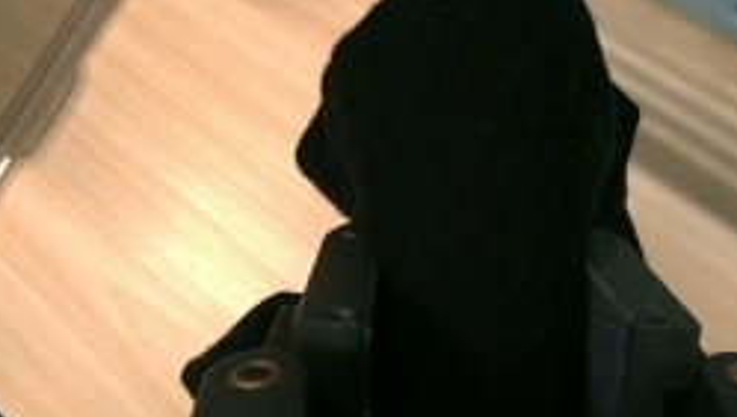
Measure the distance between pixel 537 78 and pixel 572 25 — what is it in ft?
0.035

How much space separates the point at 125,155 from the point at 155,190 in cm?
2.0

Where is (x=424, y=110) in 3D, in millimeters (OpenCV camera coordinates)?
(8, -13, 86)

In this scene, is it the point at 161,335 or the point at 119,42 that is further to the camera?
the point at 119,42

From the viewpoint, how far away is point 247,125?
0.232m

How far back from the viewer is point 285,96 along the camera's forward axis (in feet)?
0.752

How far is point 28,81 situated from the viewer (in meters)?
0.267

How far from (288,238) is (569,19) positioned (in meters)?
0.147

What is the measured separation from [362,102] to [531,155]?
2.5 centimetres

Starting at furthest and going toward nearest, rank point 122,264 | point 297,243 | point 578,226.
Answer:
point 122,264
point 297,243
point 578,226

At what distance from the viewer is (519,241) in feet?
0.268

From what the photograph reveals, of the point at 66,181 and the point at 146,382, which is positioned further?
the point at 66,181

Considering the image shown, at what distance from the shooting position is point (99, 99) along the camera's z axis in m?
0.255

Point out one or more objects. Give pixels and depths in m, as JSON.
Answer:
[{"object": "rolled black sock", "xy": [460, 175], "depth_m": 0.084}]

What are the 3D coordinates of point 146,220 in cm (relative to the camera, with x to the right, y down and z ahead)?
(-8.0, 0.5, 23.9)

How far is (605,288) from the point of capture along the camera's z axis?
7.9cm

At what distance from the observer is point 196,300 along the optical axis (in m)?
0.227

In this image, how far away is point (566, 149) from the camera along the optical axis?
8.3cm
